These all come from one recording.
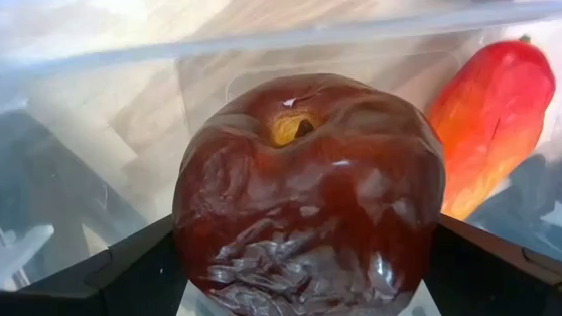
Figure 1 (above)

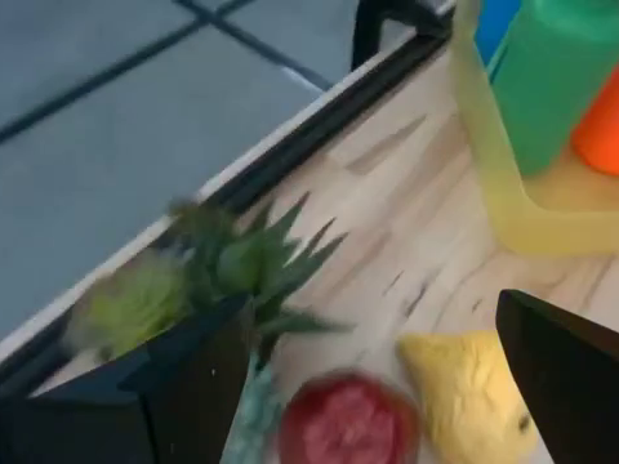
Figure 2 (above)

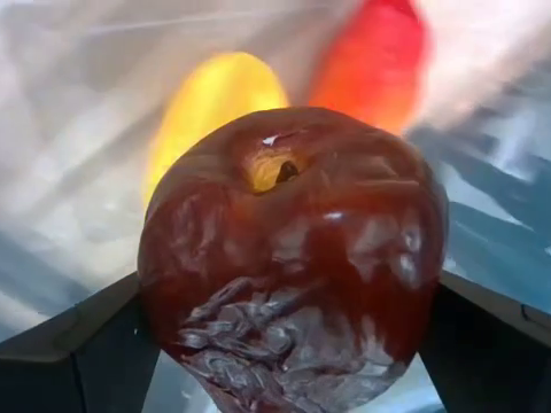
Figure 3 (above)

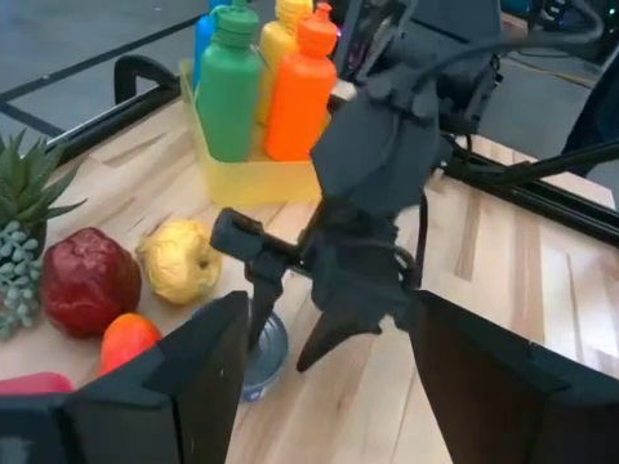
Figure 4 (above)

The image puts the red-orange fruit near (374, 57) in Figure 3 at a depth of 0.19 m.
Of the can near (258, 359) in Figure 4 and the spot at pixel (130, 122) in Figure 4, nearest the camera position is the can near (258, 359) in Figure 4.
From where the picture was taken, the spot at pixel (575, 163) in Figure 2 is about 0.36 m away.
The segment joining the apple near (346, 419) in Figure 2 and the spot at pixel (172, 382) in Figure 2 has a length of 0.14 m.
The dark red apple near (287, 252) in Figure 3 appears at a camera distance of 0.07 m.
